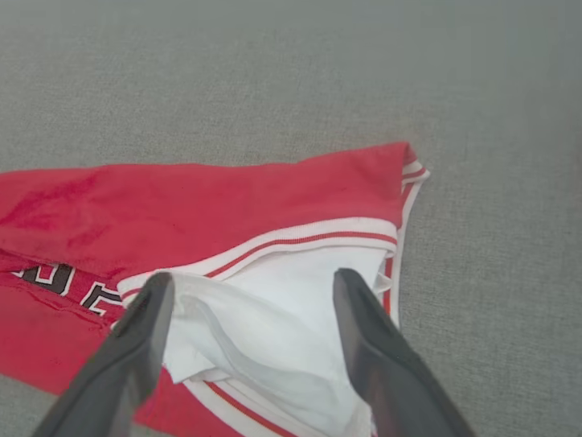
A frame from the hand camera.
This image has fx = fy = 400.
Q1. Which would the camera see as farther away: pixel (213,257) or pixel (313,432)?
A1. Pixel (213,257).

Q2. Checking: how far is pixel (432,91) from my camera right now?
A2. Around 273 mm.

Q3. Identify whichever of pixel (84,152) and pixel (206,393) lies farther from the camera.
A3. Pixel (84,152).

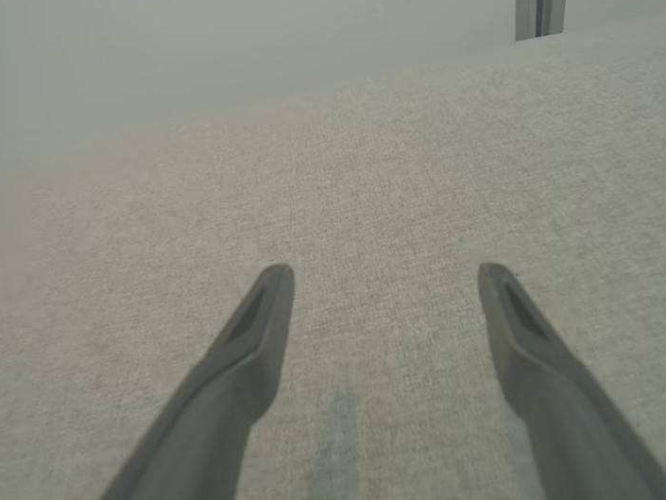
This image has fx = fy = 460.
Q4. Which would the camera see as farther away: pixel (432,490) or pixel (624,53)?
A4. Pixel (624,53).

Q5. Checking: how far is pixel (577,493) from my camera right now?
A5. Around 57 mm.

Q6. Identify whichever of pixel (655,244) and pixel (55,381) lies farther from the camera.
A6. Pixel (55,381).

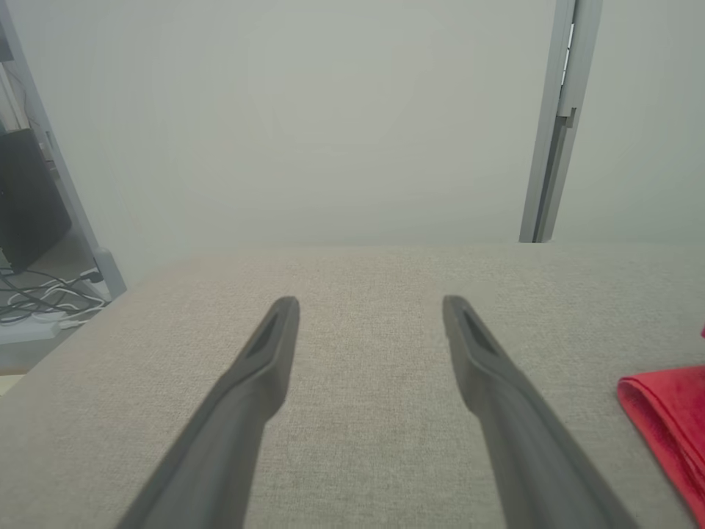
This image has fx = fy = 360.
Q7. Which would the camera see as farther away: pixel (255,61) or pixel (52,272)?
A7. Pixel (52,272).

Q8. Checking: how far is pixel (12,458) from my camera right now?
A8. Around 230 mm.

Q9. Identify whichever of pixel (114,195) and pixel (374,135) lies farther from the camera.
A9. Pixel (114,195).

